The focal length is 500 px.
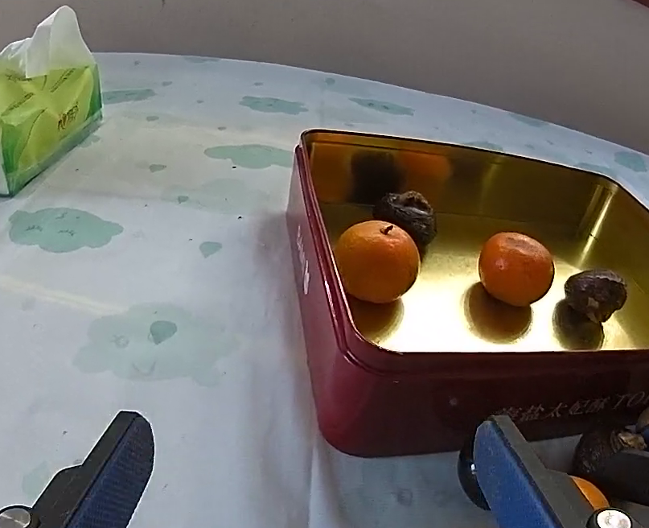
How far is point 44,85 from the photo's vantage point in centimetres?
28.9

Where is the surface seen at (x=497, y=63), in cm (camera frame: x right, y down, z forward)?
(25.6, -29.9, 66.0)

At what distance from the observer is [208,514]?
13.9 cm

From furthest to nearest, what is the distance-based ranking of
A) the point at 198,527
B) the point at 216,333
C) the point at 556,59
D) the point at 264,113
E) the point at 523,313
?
the point at 556,59 → the point at 264,113 → the point at 523,313 → the point at 216,333 → the point at 198,527

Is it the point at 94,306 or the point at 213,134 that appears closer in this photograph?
the point at 94,306

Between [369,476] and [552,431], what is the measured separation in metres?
0.079

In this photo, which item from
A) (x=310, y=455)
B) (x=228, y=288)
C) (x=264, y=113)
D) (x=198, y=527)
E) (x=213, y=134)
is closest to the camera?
(x=198, y=527)

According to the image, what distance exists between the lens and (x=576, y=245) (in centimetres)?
32.9

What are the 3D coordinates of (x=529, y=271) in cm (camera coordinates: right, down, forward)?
(10.6, 0.3, 24.0)

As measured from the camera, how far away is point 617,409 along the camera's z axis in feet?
0.588

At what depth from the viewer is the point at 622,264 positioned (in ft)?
1.019

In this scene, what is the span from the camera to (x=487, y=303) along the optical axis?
0.253 meters

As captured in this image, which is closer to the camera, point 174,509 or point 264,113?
point 174,509

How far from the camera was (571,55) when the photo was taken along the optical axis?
637mm

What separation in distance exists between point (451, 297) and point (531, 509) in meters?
0.178

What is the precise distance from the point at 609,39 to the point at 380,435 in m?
0.738

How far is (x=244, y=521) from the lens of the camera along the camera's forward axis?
13.9 cm

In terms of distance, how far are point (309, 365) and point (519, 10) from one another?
65.3 centimetres

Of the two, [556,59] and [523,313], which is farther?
[556,59]

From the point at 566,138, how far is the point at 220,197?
1.545ft

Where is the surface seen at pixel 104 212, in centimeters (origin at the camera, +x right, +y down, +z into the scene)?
(-12.8, -3.1, 26.8)

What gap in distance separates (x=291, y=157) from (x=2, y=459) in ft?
0.938

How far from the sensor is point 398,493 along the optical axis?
0.156 metres
